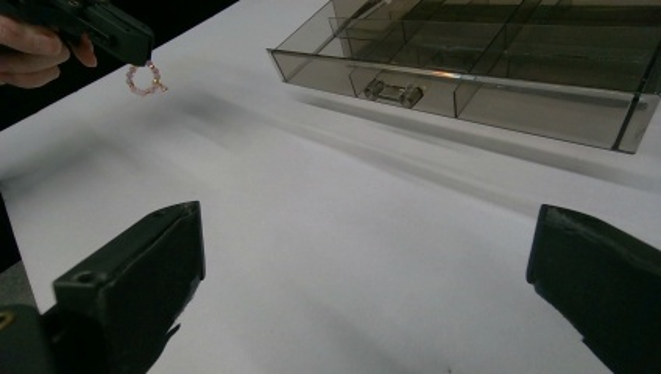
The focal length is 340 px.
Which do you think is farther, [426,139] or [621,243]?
[426,139]

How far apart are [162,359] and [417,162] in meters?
0.178

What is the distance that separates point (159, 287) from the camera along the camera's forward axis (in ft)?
0.218

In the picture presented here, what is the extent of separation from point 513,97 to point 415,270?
0.321ft

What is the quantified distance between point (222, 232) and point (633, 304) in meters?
0.203

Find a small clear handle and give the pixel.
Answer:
(393, 92)

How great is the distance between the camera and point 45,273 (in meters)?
0.241

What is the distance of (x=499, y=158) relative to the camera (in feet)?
0.644

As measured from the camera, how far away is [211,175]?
0.877 ft

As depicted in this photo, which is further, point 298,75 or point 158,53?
point 158,53

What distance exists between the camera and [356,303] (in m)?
0.161

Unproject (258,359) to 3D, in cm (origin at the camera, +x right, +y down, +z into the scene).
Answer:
(-3.3, 8.0, 15.6)

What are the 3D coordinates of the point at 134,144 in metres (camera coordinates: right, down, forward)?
(-0.199, -0.044, 0.343)

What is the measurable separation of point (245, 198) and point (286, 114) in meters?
0.097

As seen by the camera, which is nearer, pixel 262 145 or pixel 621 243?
pixel 621 243

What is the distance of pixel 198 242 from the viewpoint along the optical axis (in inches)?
3.25

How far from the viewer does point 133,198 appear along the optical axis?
27.6 cm

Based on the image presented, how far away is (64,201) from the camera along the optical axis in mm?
303
